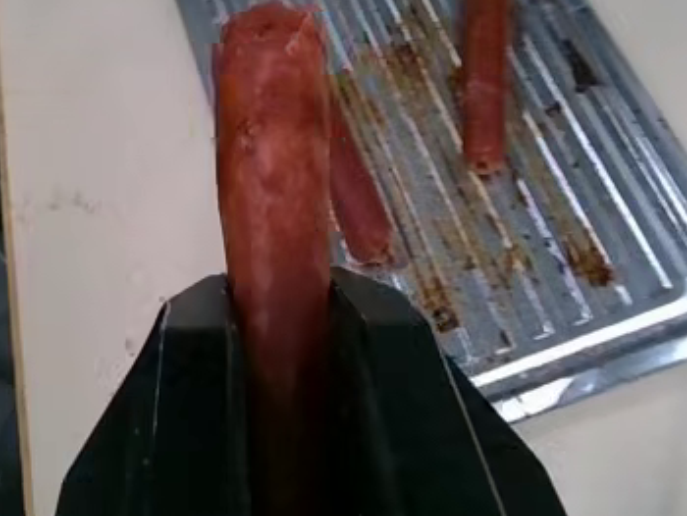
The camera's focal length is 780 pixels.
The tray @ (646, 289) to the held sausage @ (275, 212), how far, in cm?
18.5
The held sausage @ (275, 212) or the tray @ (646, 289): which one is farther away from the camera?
tray
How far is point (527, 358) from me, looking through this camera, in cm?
24.0
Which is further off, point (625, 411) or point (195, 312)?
point (625, 411)
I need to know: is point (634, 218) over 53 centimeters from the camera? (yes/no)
No
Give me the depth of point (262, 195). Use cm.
8.5
